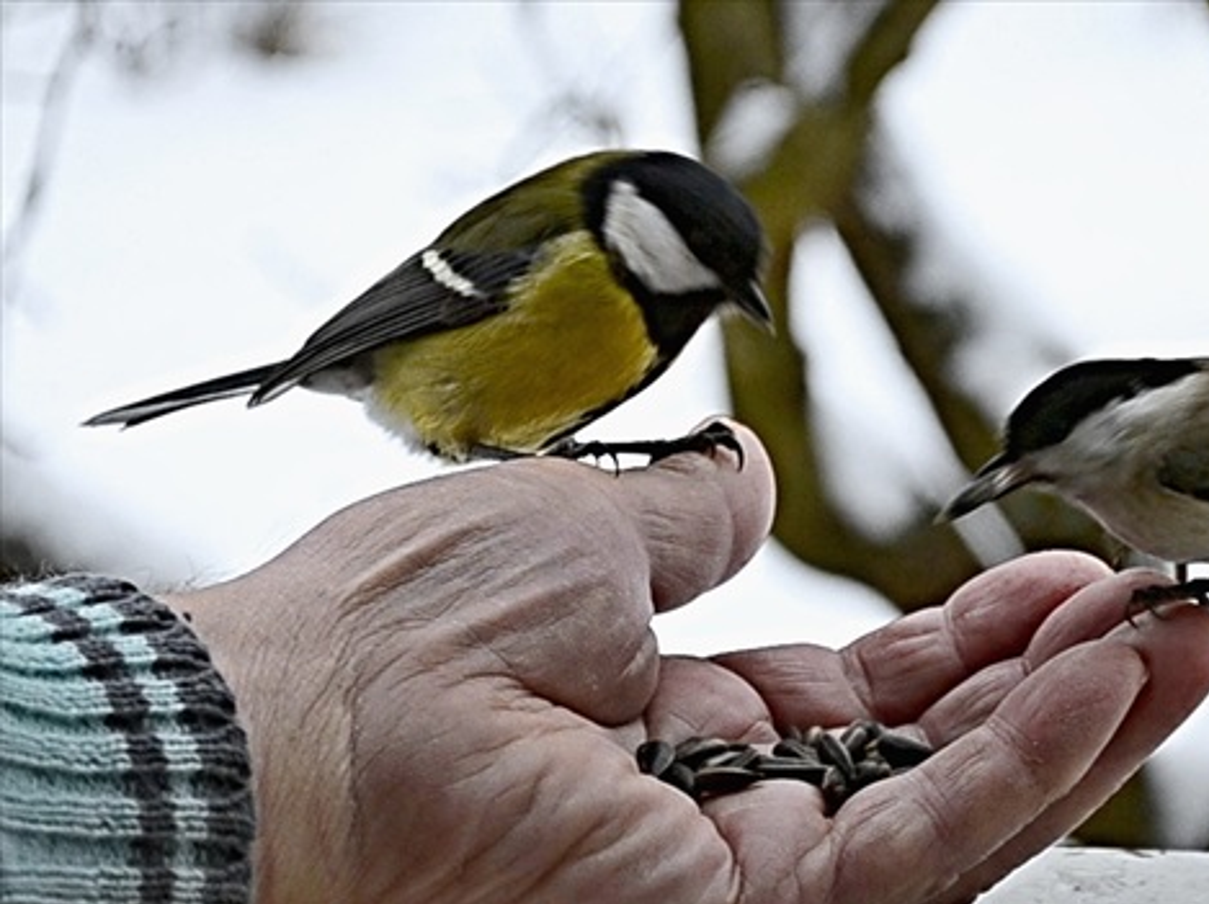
The great tit at pixel (529, 310) is at a depth of 78.5 centimeters.
Between the pile of seeds and pixel (137, 45), the one that comes first in depth is the pile of seeds.
In terms of distance to the camera, between pixel (310, 480) and pixel (328, 632) the larger belongs to pixel (310, 480).
Straight-line distance, the great tit at pixel (529, 310) to pixel (137, 45): 28.7 centimeters.
